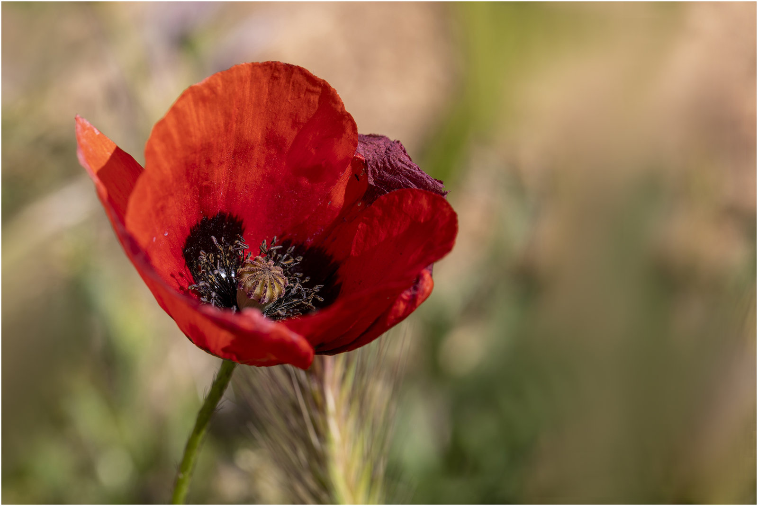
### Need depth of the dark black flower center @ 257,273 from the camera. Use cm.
~13 cm

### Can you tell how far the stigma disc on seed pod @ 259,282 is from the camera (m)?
~0.13 m

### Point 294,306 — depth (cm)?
~14 cm

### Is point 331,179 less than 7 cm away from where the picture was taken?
Nope

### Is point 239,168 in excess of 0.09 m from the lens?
Yep

